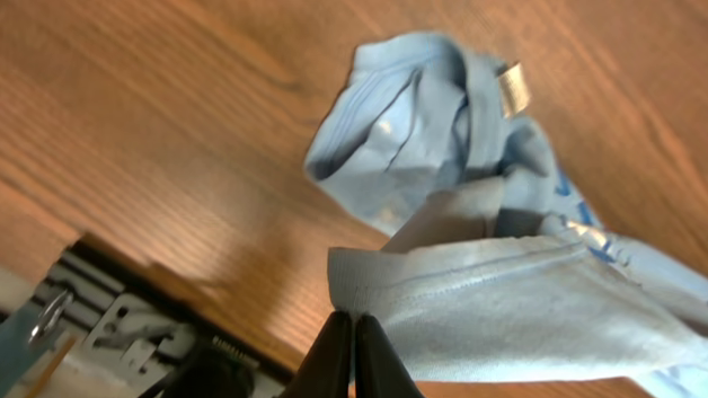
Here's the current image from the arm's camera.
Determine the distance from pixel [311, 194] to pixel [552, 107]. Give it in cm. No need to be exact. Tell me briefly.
Around 20cm, point to point.

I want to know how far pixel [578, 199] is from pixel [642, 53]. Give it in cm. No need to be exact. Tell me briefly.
Looks like 12cm.

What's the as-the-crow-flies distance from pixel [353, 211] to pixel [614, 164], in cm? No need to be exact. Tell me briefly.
Looks like 22cm.

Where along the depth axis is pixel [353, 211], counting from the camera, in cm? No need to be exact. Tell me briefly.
Estimated at 29cm.

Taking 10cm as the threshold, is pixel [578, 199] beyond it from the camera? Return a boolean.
true

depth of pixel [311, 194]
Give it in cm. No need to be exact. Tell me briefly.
Maybe 29cm.

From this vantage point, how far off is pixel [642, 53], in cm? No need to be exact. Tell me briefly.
It's about 27cm away.

